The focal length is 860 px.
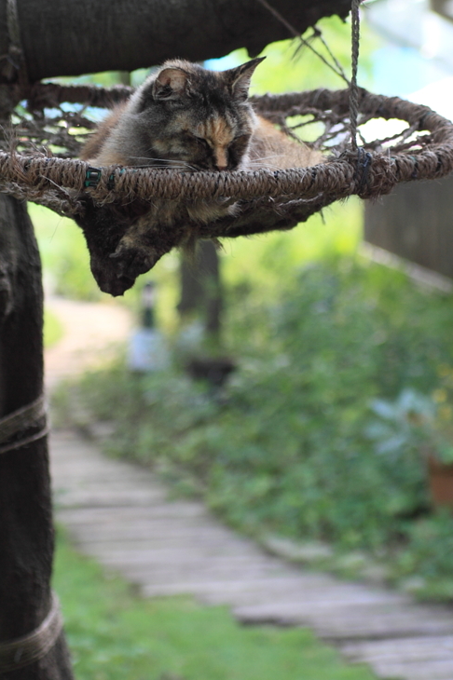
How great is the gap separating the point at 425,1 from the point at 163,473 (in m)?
7.62

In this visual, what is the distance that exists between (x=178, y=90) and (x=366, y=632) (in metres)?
3.57

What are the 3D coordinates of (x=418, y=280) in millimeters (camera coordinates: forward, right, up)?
(9581, 2115, 657)

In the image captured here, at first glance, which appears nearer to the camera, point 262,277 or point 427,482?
point 427,482

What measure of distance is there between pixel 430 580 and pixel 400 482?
0.89m

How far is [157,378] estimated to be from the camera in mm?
8404

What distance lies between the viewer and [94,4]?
217 cm

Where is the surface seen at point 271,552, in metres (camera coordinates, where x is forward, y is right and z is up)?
(5.76, 0.30, -1.40)

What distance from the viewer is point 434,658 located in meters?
4.46

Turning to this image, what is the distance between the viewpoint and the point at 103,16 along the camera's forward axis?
2174 mm

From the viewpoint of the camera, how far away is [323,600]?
508cm

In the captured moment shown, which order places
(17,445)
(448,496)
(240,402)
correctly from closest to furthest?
(17,445), (448,496), (240,402)

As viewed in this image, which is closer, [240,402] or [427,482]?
[427,482]

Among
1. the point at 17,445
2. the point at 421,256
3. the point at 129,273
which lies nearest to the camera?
the point at 129,273

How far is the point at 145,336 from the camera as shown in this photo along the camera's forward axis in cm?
895

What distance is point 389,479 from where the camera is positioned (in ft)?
19.5

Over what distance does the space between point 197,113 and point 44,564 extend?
1.28 meters

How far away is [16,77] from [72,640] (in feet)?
10.1

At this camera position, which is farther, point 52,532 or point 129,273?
point 52,532

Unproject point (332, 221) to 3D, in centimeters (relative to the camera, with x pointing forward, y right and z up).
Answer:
(1133, 139, 157)

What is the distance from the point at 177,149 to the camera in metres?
1.96

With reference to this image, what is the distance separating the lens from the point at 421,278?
960 cm

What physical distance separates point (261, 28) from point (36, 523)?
57.3 inches
